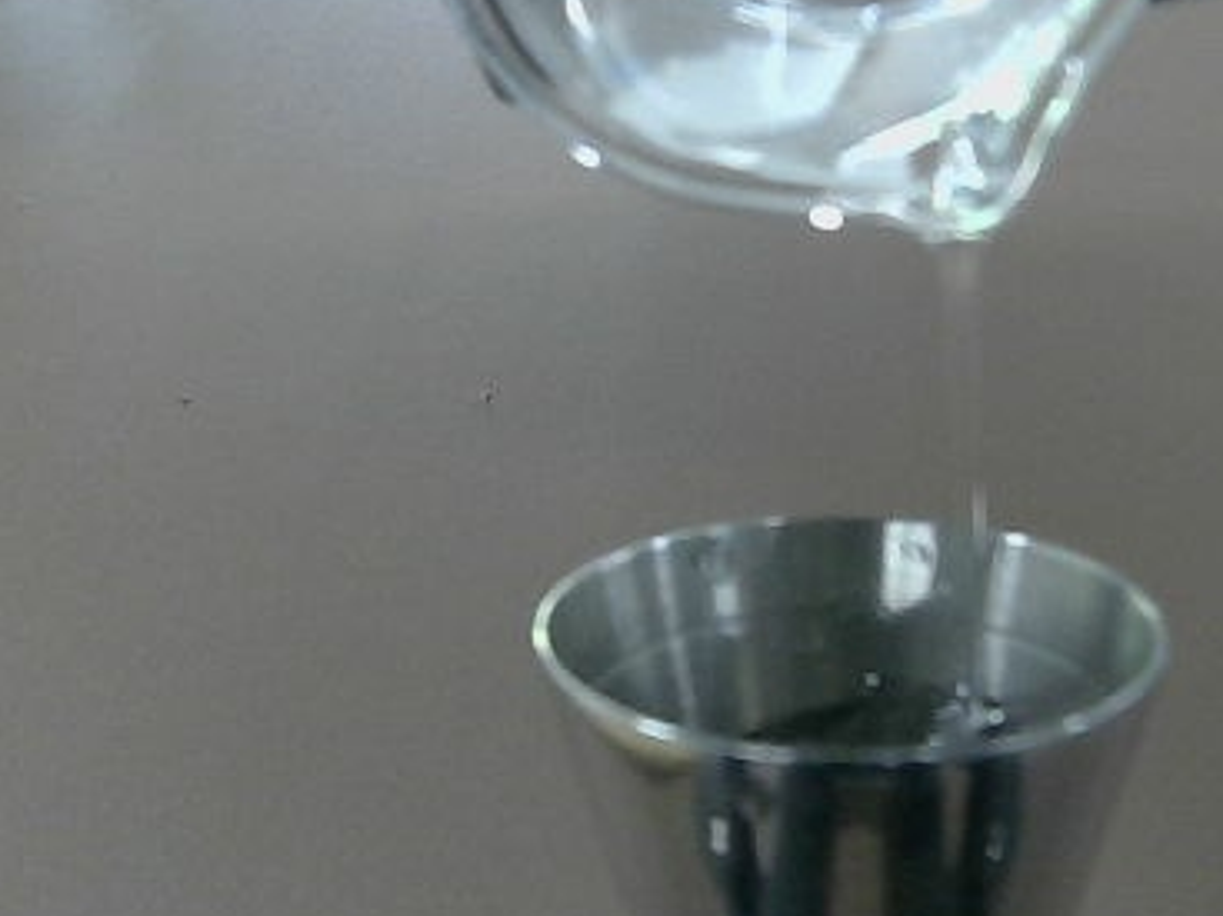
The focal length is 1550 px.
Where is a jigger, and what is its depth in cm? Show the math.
Position in the image: (891, 904)
Edges: (601, 821), (1104, 821)
Apparent span = 1104 - 601 = 503 px
Physical span: about 3.9 cm
Depth = focal length * physical span / apparent span = 1550 * 3.9 / 503 = 12.0 cm
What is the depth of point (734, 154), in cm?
11.8
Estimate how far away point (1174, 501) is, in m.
0.382
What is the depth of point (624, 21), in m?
0.118
